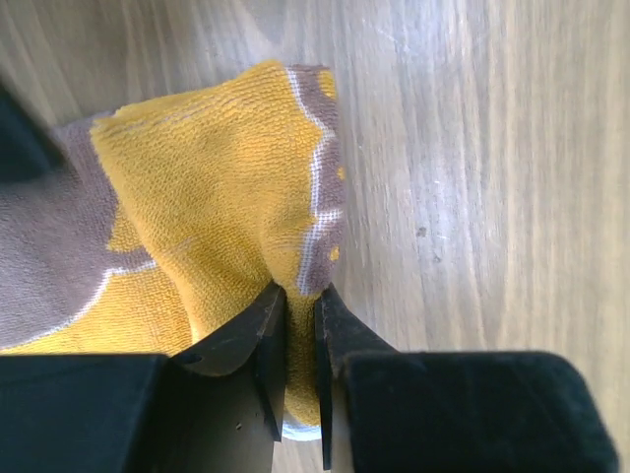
**Question:** What is the Euclidean distance from the gripper fingertips to the terry cloth at (189, 199)?
**Answer:** 5.2cm

